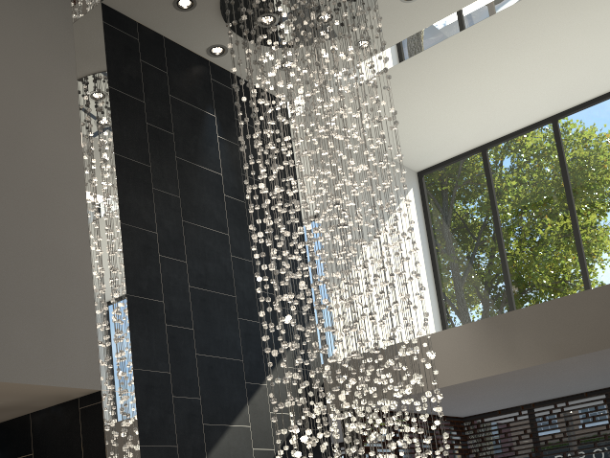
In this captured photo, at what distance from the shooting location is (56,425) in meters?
5.76

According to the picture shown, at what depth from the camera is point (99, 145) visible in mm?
6324

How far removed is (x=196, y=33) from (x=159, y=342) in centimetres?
280

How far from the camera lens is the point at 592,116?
9446mm

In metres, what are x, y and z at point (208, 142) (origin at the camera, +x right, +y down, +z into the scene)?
(-0.84, -0.73, 7.40)

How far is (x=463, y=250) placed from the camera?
32.9 ft

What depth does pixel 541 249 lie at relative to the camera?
943 centimetres

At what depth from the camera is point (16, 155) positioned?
567 cm

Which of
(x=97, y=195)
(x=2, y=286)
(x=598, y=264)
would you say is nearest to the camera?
(x=2, y=286)

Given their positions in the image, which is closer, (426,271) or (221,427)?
(221,427)

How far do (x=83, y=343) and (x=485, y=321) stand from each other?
3.43 metres

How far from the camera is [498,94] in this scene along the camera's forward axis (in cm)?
910

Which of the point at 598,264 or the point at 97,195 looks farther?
the point at 598,264

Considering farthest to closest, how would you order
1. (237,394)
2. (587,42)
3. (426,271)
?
(426,271) → (587,42) → (237,394)

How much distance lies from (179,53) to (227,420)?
10.5 feet

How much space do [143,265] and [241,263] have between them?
1.17 meters

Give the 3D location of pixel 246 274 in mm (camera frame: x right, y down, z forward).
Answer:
(-509, 400, 7229)

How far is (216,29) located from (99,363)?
3220mm

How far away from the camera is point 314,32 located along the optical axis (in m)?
7.08

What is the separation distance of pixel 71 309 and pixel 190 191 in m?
1.77

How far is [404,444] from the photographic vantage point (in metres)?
6.32

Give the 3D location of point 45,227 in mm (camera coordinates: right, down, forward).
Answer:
(-1753, -3, 5644)

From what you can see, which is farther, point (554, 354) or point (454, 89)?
point (454, 89)
